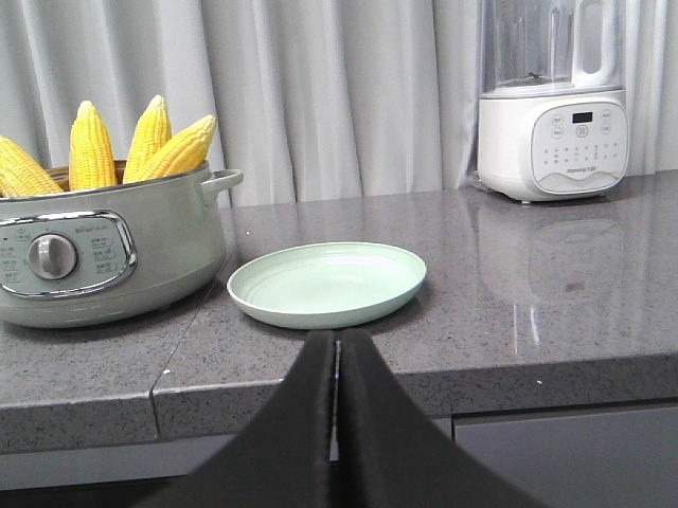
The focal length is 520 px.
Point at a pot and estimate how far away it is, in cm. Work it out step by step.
Location: (104, 254)
Edges: (110, 186), (133, 314)
Span in pixels = √((133 - 110)² + (314 - 186)²) = 130 px
True span ≈ 12.1 cm
Depth = focal length · true span / span in pixels = 520 · 12.1 / 130 = 48.4 cm
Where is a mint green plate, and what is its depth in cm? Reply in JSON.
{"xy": [337, 285], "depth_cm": 54.7}
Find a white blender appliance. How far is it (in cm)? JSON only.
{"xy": [552, 113], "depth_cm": 76.2}
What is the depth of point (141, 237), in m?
0.479
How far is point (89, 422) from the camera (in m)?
0.393
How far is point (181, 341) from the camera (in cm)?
46.8
